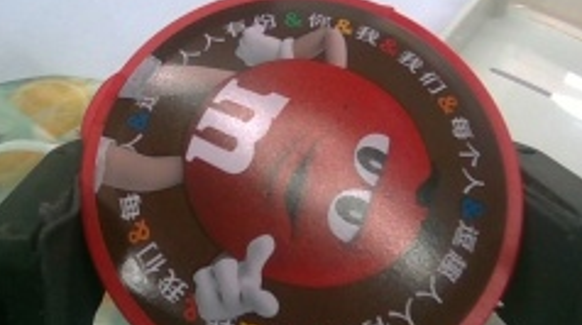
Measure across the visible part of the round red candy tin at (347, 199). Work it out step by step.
Real size ~ 6.3 cm
Opposite edges: (84, 199), (519, 199)
Size in the image = 519 - 84 = 435 px
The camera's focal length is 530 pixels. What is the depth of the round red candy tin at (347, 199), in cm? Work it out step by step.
Depth = focal length * real size / size in the image = 530 * 6.3 / 435 = 7.7 cm
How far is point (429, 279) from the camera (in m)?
0.074
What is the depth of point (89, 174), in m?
0.080
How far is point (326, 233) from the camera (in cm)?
7.6
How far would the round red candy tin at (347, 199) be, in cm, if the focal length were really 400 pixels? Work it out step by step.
Depth = focal length * real size / size in the image = 400 * 6.3 / 435 = 5.8 cm
